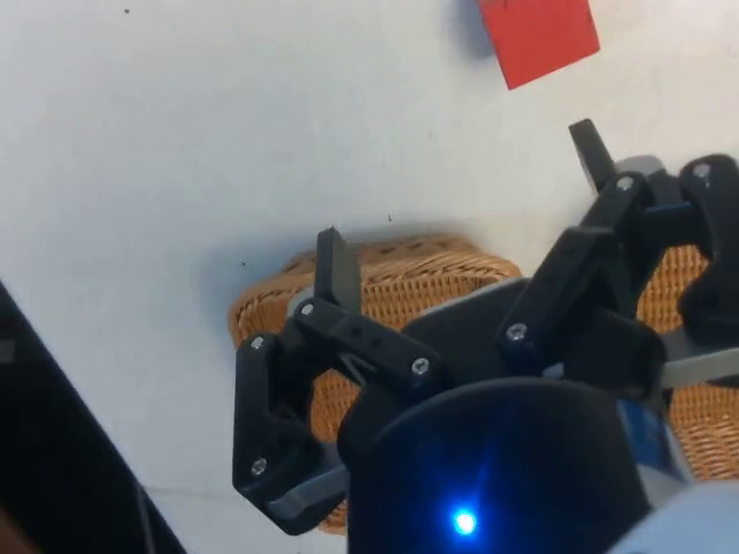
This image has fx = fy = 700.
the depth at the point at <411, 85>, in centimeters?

42.4 centimeters

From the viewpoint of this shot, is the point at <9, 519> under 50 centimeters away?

no

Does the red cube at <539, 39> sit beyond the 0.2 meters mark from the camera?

yes

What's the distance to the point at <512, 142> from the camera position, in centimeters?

44.9 centimeters

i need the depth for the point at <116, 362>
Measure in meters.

0.581 meters

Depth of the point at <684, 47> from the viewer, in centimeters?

40.9 centimeters

